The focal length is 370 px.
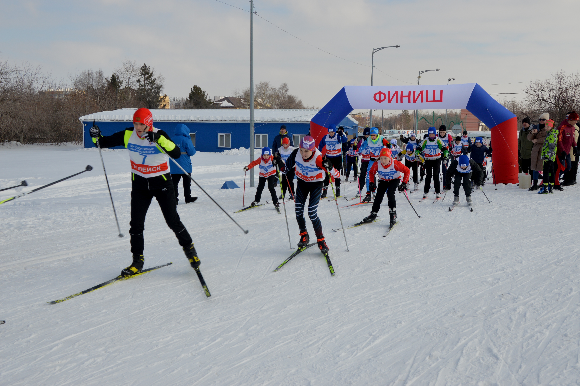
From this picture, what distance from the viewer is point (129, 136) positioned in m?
4.00

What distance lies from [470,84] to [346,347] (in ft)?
34.2

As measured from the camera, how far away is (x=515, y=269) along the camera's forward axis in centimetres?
420

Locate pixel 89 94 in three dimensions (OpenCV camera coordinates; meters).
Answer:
(-20.79, -10.15, 38.72)

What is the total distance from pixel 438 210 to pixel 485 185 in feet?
14.2

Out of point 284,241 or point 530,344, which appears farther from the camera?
point 284,241

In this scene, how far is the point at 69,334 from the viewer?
3.02 m

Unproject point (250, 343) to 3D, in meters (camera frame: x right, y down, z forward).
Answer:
(-0.30, 1.15, 2.85)

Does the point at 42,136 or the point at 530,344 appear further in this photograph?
the point at 42,136

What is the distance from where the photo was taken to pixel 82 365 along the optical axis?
2.62m

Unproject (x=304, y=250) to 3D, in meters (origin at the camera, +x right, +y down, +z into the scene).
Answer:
(0.20, 0.78, 5.10)

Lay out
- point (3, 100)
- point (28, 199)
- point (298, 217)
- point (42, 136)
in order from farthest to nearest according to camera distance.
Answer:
point (42, 136) > point (3, 100) > point (28, 199) > point (298, 217)

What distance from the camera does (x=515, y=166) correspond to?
1035 centimetres

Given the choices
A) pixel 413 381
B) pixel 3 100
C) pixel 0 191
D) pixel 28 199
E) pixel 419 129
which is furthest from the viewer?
pixel 419 129

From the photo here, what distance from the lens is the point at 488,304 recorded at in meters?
3.36

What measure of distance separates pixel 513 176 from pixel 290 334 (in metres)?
9.82

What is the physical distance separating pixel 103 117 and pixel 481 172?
2542cm

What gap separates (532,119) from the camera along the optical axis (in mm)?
22375

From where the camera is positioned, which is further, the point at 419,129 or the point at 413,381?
the point at 419,129

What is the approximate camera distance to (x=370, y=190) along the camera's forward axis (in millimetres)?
6566

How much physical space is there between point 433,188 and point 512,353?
8.88m

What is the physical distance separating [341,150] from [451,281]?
6.31 meters

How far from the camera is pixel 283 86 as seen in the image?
65.2 metres
